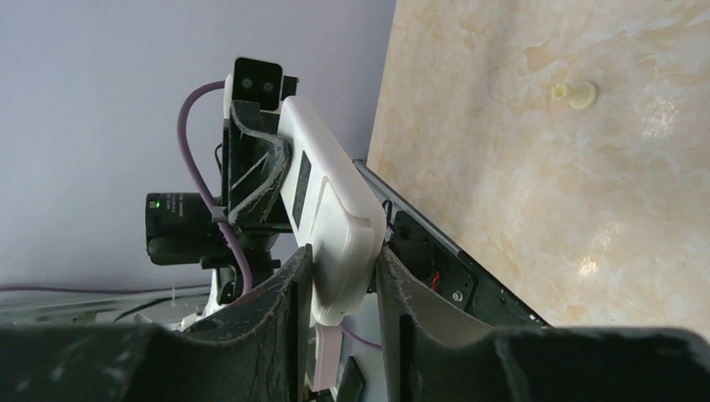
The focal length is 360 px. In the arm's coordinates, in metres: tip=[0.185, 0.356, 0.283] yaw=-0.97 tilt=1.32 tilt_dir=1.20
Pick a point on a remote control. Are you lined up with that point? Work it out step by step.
Remote control: at (326, 210)
Spot straight below the gripper: (687, 241)
Offset right in the image ≈ 0.003 m
Offset up in the image ≈ 0.017 m
Image right, in the arm's axes = (cos(yaw), sin(yaw)) = (cos(-0.97), sin(-0.97)) = (0.565, -0.825)
Image up, in the arm's axes = (-sin(yaw), cos(yaw)) = (0.825, 0.565)
Move = offset right × image right + offset up × image up = 0.003 × (0.565, -0.825) + 0.017 × (0.825, 0.565) = (0.016, 0.007) m
Goal = tip + move = (0.185, 0.356) + (0.016, 0.007) = (0.201, 0.363) m
Length of the move = √(0.016² + 0.007²) = 0.017 m
Lined up (within 0.02 m)? 0.017 < 0.02, so yes
